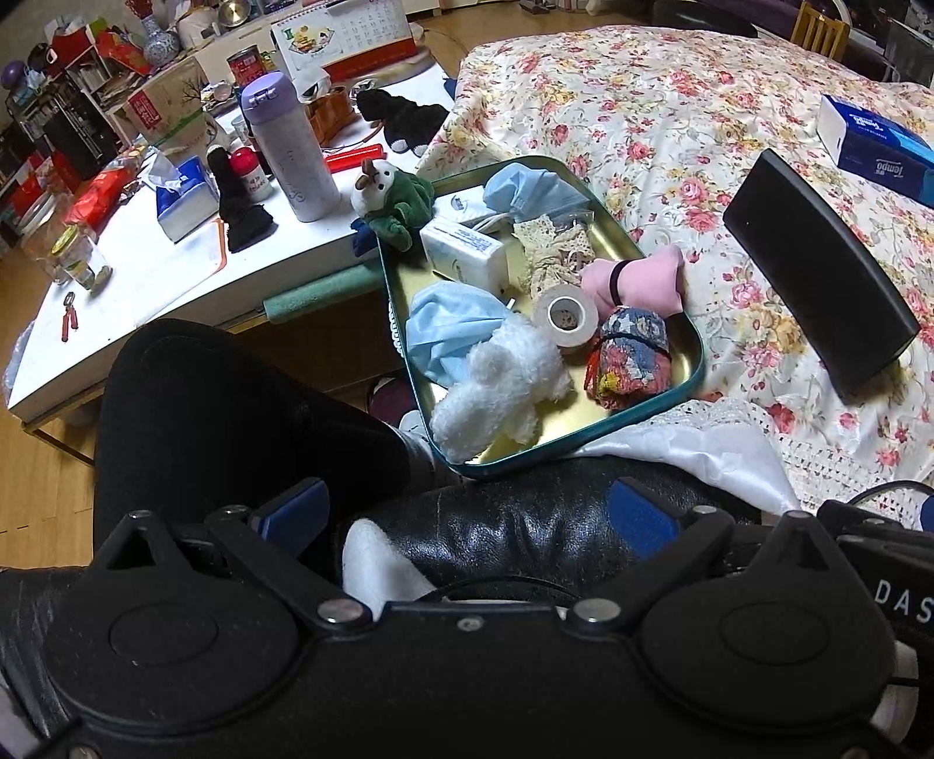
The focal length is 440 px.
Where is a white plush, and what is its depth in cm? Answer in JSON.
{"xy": [517, 370], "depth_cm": 26.9}
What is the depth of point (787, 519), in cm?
7.9
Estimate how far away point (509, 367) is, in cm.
26.7
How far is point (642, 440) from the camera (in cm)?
22.8
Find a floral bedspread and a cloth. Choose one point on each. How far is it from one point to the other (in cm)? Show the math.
Floral bedspread: pixel (663, 119), depth ≈ 34.6 cm
Cloth: pixel (452, 317), depth ≈ 30.9 cm
Difference across the image ≈ 29.5 cm
Depth difference = 34.6 − 30.9 = 3.7 cm
Straight-line distance = √(difference across the image² + depth difference²) = √(29.5² + 3.7²) = 29.7 cm
